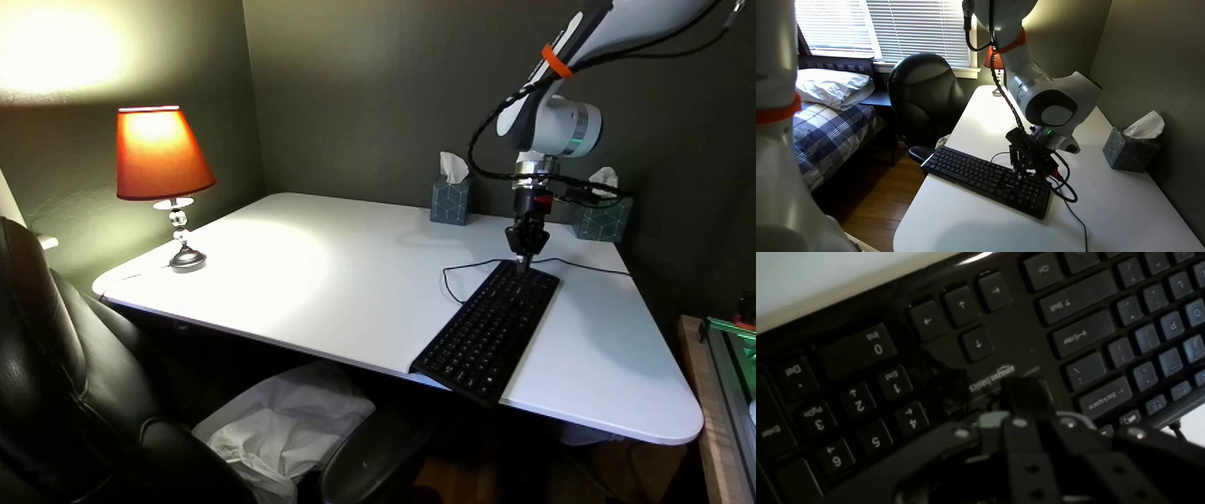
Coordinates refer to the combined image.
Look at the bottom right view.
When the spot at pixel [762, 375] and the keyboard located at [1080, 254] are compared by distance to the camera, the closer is the spot at pixel [762, 375].
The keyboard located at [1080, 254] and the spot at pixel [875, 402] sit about 132 millimetres from each other.
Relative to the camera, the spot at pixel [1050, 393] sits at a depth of 223 millimetres.
